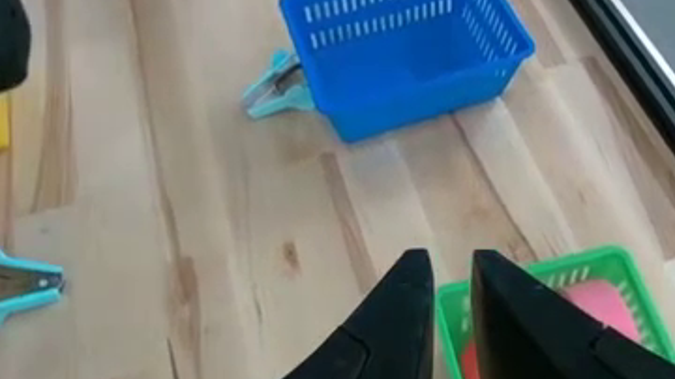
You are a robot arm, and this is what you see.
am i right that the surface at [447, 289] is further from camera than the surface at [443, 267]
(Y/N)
N
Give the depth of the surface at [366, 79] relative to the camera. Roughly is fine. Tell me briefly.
Approximately 47 cm.
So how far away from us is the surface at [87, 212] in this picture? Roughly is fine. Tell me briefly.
Around 44 cm.
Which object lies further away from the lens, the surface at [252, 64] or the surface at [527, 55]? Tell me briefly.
Farther: the surface at [252, 64]
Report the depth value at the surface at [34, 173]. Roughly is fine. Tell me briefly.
45 cm from the camera.
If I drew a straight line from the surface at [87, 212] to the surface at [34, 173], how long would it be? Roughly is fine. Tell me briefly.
roughly 5 cm
